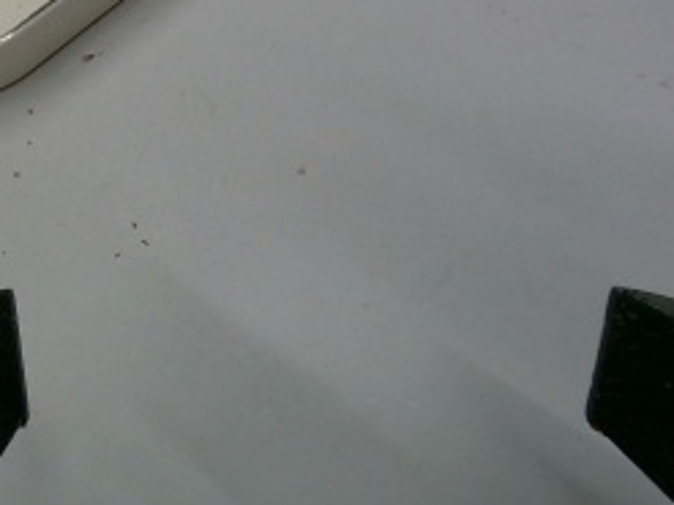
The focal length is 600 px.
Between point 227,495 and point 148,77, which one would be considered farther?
point 148,77

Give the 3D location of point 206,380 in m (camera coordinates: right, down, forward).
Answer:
(-0.028, 0.027, 0.124)

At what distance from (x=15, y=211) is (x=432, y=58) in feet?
0.40

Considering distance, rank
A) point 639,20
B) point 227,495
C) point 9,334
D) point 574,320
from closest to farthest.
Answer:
point 9,334, point 227,495, point 574,320, point 639,20

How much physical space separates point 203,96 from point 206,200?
0.04 metres

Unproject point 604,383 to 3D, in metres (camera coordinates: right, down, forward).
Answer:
(0.038, 0.019, 0.092)

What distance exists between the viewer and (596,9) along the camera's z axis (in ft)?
0.60

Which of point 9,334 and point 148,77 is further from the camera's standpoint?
point 148,77

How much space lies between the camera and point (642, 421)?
85 millimetres

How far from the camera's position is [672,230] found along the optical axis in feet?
0.48

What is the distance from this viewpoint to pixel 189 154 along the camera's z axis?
155 mm

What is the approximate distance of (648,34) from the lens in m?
0.18

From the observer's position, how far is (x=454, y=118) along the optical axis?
16.2cm

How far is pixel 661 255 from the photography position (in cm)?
14.2

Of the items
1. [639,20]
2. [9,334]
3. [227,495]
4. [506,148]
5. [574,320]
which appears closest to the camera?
[9,334]

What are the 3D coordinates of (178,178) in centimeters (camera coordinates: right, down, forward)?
(-4.1, -1.9, 15.1)

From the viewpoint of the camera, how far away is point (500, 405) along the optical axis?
0.12 meters

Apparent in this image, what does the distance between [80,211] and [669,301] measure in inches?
4.95

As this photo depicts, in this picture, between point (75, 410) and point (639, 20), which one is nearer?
point (75, 410)

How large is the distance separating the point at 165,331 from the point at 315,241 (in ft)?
0.13

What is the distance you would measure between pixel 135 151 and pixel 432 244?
3.20 inches

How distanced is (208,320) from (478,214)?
0.07 meters

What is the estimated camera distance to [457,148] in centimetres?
15.7
